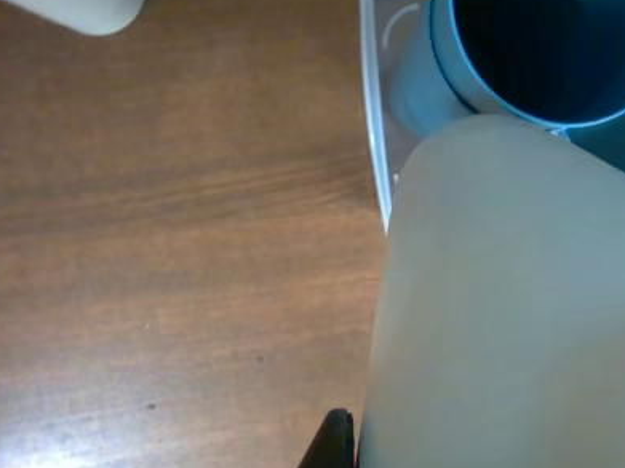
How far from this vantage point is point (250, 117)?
1.261 feet

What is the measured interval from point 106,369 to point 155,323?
0.053 metres

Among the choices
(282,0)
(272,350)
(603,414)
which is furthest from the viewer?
(272,350)

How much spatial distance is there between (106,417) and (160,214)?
16.3cm

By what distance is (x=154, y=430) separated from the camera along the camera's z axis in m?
0.412

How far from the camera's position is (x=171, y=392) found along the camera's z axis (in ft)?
1.338

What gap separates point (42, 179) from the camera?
1.288 ft

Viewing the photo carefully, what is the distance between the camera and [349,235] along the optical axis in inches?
15.40

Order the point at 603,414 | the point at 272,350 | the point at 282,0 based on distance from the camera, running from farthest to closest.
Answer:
the point at 272,350, the point at 282,0, the point at 603,414

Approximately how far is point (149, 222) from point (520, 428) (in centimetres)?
36.4

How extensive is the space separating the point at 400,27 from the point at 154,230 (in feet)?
0.757

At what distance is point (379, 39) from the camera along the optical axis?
37.1 centimetres

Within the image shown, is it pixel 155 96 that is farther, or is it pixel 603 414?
pixel 155 96

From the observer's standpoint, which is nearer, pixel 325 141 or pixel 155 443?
pixel 325 141

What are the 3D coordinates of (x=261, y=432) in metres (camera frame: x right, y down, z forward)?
(-0.040, 0.156, 0.410)

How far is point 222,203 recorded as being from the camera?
15.41 inches

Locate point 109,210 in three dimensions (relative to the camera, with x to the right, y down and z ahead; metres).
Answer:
(-0.145, -0.017, 0.393)

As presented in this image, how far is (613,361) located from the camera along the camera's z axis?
0.204ft

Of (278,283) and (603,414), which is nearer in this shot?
(603,414)

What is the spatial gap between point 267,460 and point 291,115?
26.9 centimetres

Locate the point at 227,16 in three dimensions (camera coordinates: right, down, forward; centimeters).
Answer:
(-5.8, -15.3, 37.8)

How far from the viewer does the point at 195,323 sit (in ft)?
1.317

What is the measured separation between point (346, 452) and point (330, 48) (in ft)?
1.135
